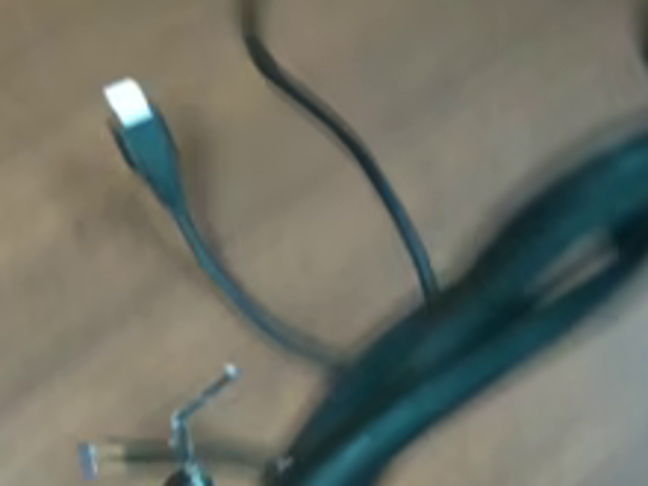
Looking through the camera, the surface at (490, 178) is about 41 centimetres away.
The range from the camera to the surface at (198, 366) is 37 centimetres.
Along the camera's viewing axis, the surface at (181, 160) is 40 centimetres out.
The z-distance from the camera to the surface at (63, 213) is 39 centimetres.
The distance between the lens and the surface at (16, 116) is 41 centimetres.
